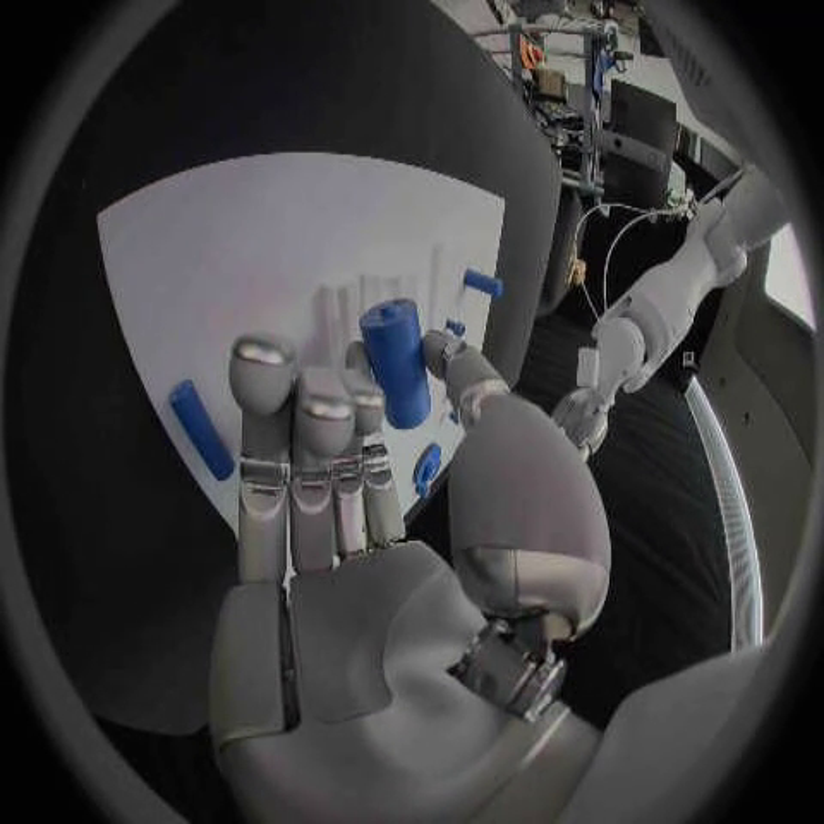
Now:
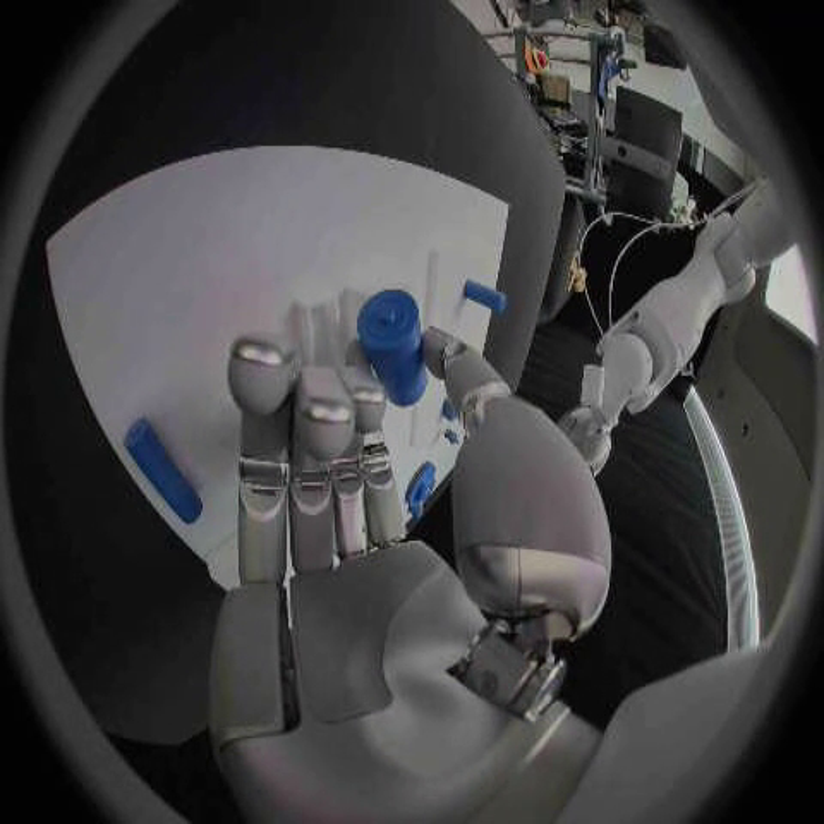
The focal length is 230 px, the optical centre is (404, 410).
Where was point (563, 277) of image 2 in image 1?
[563, 268]
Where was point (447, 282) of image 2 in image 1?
[448, 272]
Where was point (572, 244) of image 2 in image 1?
[570, 236]
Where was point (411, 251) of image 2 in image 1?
[416, 244]
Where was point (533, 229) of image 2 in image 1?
[529, 221]
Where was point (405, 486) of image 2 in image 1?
[413, 467]
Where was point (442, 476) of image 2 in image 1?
[446, 459]
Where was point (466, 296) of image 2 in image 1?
[466, 284]
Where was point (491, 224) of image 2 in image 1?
[489, 218]
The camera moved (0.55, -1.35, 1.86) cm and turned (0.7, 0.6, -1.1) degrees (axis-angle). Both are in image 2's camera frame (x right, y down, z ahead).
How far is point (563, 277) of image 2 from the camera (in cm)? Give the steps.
In image 1: (563, 268)
Lens distortion: too large to triangulate
Depth ≈ 109.4 cm
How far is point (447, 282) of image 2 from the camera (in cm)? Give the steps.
In image 1: (448, 272)
Lens distortion: too large to triangulate
Depth ≈ 18.9 cm
